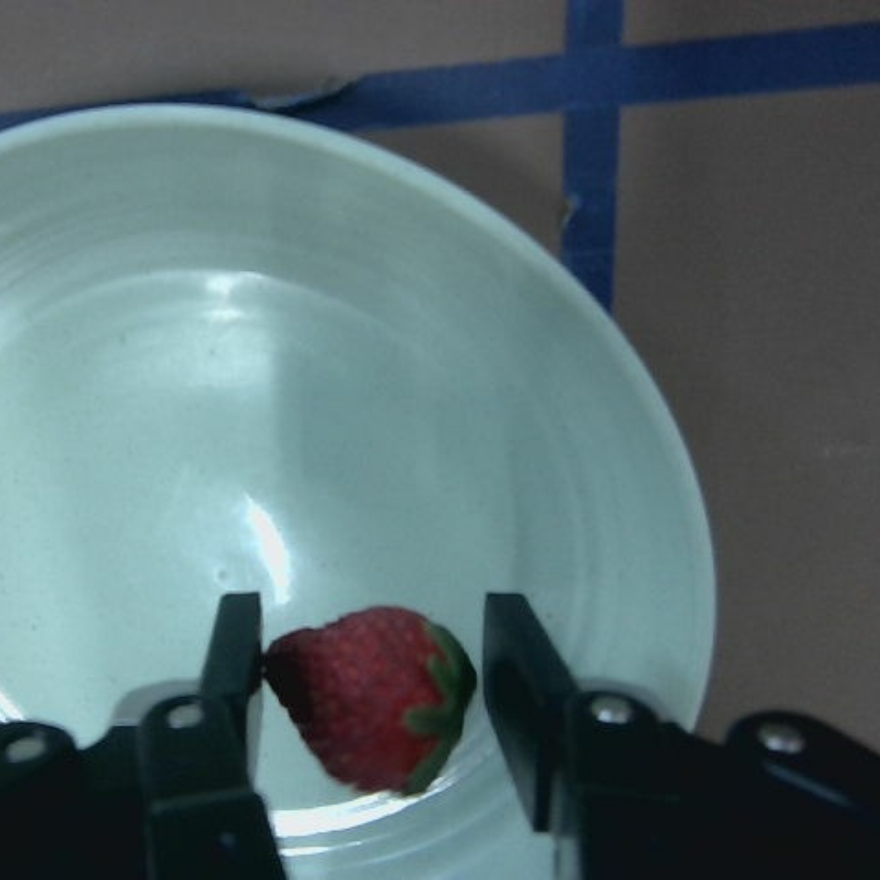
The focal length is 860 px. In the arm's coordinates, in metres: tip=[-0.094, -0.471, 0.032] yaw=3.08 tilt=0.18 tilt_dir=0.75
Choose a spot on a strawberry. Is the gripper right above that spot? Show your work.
Strawberry: pixel (374, 686)
Where the gripper would land: (375, 645)
Gap right in the picture ~ 0.002 m
Gap up in the picture ~ 0.005 m (measured parallel to the ground, though from here the point appears below the landing spot)
Picture right, in the arm's axes = (cos(yaw), sin(yaw)) = (cos(3.08), sin(3.08)) = (-0.998, 0.062)
Picture up, in the arm's axes = (-sin(yaw), cos(yaw)) = (-0.062, -0.998)
Move = gap right * picture right + gap up * picture up = 0.002 * (-0.998, 0.062) + 0.005 * (-0.062, -0.998) = (-0.002, -0.005) m
Goal = tip + move = (-0.094, -0.471) + (-0.002, -0.005) = (-0.096, -0.476) m
Length of the move = sqrt((-0.002)**2 + (-0.005)**2) = 0.005 m
Lined up (within 0.02 m)? 0.005 < 0.02, so yes
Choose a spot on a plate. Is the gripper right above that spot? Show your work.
Plate: pixel (142, 362)
Where the gripper would land: (375, 645)
Gap right in the picture ~ -0.050 m
Gap up in the picture ~ 0.047 m
Picture right, in the arm's axes = (cos(yaw), sin(yaw)) = (cos(3.08), sin(3.08)) = (-0.998, 0.062)
Picture up, in the arm's axes = (-sin(yaw), cos(yaw)) = (-0.062, -0.998)
Move = gap right * picture right + gap up * picture up = -0.050 * (-0.998, 0.062) + 0.047 * (-0.062, -0.998) = (0.047, -0.050) m
Goal = tip + move = (-0.094, -0.471) + (0.047, -0.050) = (-0.047, -0.521) m
Length of the move = sqrt(0.047**2 + (-0.050)**2) = 0.069 m
Lined up (within 0.02 m)? 0.069 >= 0.02, so no
